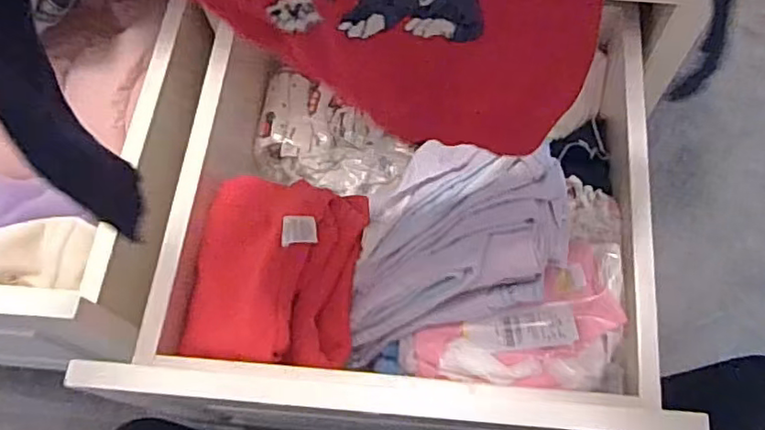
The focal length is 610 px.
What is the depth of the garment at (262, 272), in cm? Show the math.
Edge pixels: (292, 183), (268, 364)
Real span ≈ 17.7 cm
Span in the image = sqrt((292 - 268)^2 + (364 - 183)^2) = 183 px
Distance from the camera = focal length * real span / span in the image = 610 * 17.7 / 183 = 59.0 cm
